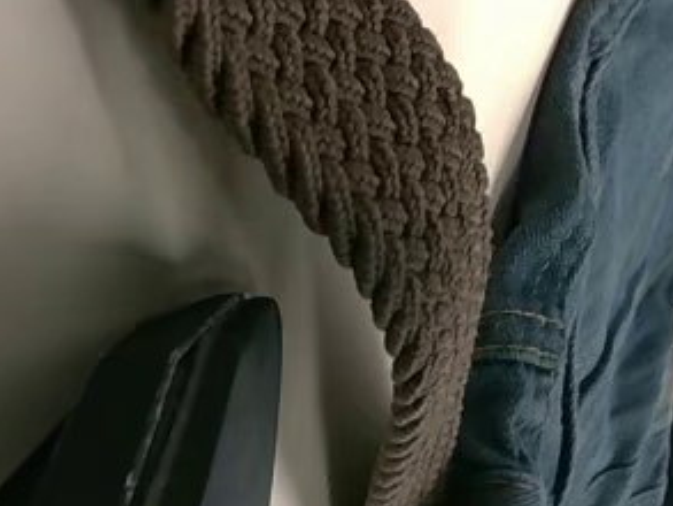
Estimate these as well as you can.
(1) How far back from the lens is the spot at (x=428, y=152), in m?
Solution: Approximately 0.080 meters
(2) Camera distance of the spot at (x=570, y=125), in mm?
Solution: Approximately 162 millimeters
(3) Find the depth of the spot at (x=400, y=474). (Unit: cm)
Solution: Approximately 10.9 centimeters
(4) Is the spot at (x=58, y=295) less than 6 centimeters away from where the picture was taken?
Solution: No
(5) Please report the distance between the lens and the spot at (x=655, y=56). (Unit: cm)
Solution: Approximately 18.7 centimeters
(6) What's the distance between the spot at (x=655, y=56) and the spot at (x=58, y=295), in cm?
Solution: Approximately 14.8 centimeters
